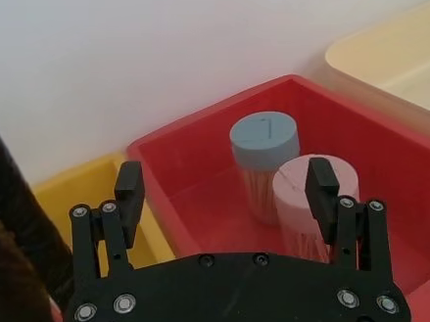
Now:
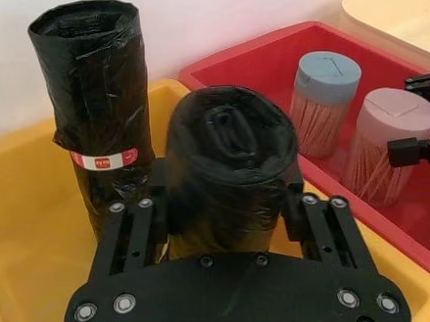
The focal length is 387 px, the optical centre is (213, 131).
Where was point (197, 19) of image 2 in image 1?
[140, 94]
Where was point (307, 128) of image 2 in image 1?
[254, 197]
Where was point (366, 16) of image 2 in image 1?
[368, 57]
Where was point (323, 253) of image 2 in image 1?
on the gripper
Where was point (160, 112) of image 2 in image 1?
[105, 186]
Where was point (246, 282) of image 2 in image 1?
on the gripper
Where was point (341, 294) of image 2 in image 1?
on the gripper
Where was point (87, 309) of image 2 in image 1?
on the gripper
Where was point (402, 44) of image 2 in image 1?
[369, 91]
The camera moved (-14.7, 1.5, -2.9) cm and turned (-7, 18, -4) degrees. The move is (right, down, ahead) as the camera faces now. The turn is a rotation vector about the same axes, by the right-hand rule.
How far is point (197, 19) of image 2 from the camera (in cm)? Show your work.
Match in image 1: (140, 94)
Lens distortion: small
With the camera's turn undone = (140, 94) rotated by (7, -18, 4) degrees = (3, 27)
Parallax in x = 3 - 197 = -194 px
Pixels from centre = 3 - 213 = -210 px
Depth = (focal length * move right - pixels from centre * move ahead) / parallax = (387 * (-14.7) - (-210) * (-2.9)) / (-194) = (-5688.9 - 609) / (-194) = -6297.9 / (-194) = 32.5 cm
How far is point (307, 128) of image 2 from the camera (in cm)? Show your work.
Match in image 1: (254, 197)
Lens distortion: small
With the camera's turn undone = (254, 197) rotated by (7, -18, 4) degrees = (128, 148)
Parallax in x = 128 - 307 = -179 px
Pixels from centre = 128 - 213 = -85 px
Depth = (focal length * move right - pixels from centre * move ahead) / parallax = (387 * (-14.7) - (-85) * (-2.9)) / (-179) = (-5688.9 - 246.5) / (-179) = -5935.4 / (-179) = 33.2 cm
